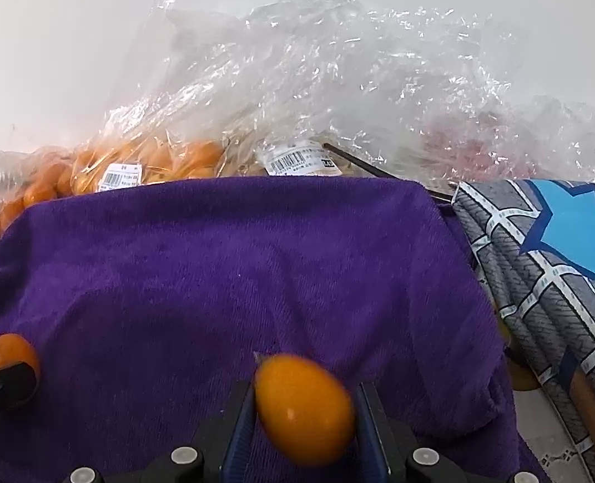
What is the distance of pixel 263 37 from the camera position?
28.4 cm

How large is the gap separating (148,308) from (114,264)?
60 mm

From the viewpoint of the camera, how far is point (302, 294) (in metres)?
0.184

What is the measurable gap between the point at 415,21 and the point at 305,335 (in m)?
0.303

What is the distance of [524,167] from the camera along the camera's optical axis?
0.240m

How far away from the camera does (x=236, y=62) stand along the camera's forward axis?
0.962ft

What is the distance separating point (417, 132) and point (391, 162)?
0.058m

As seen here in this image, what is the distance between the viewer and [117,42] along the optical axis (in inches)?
11.57

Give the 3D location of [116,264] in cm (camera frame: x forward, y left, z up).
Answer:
(21.5, 12.6, -1.2)

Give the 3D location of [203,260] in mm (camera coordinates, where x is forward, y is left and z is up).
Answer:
(211, 60, -11)

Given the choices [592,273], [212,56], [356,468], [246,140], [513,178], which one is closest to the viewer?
[356,468]

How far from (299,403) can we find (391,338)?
3.08 inches

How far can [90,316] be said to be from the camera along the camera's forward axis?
7.02 inches

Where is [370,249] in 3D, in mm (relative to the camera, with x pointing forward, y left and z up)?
(204, -44, -4)

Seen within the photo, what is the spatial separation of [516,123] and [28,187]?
500 millimetres

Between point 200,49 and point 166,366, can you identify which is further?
point 200,49

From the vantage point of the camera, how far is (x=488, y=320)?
119mm

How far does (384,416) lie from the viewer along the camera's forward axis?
0.282 ft

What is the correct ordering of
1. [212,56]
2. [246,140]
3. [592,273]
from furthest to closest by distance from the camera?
[212,56], [246,140], [592,273]

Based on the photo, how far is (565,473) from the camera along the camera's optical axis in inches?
3.64

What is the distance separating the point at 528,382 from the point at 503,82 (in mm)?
276

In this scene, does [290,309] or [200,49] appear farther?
[200,49]

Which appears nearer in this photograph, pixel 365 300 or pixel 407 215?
pixel 365 300
